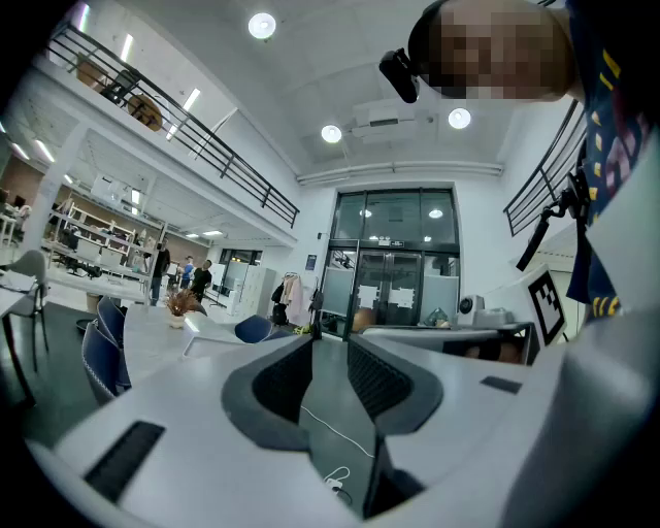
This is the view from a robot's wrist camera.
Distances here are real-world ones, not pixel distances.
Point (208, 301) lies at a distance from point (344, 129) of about 7.42 metres.
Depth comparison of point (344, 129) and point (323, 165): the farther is point (323, 165).
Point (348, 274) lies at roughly 4.18 metres from the camera.
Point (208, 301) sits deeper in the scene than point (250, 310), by 0.94 metres.
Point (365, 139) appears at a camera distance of 3.45 metres.
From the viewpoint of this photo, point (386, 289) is 3.70 metres away.
